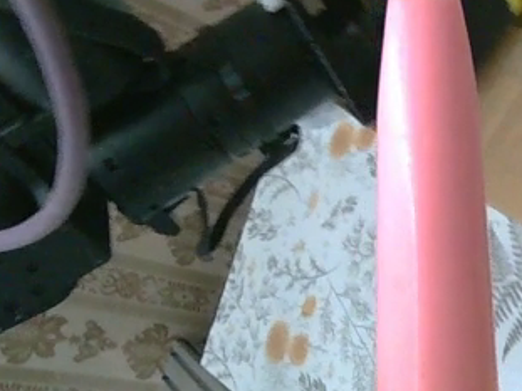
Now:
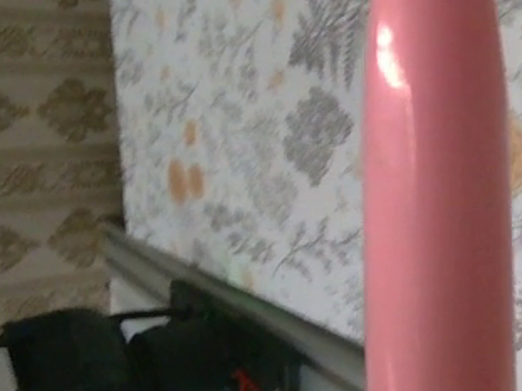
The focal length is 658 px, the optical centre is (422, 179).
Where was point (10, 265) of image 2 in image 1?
[85, 358]
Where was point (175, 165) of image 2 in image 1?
[280, 326]
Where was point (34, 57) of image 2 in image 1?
hidden
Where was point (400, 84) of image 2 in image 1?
moved
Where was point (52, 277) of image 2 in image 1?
[113, 379]
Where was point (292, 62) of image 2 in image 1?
hidden
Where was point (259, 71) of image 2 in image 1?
hidden
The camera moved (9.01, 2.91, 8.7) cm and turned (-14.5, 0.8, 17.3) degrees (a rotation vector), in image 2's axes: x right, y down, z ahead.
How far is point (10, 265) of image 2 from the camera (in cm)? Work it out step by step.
Same point in image 1: (85, 358)
Lens distortion: too large to triangulate
Estimated depth ≈ 67.8 cm
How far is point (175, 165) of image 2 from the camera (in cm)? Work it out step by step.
Same point in image 1: (280, 326)
Lens distortion: small
Without the rotation = (280, 326) rotated by (14.5, -0.8, -17.3) degrees = (299, 195)
Parallax in x = 299 - 175 = 124 px
Pixels from centre = 299 - 422 = -123 px
Depth = (focal length × move right - pixels from centre × move ahead) / parallax = (658 × 9.01 - (-123) × 8.7) / 124 = (5928.58 - (-1070.1)) / 124 = 6998.68 / 124 = 56.4 cm
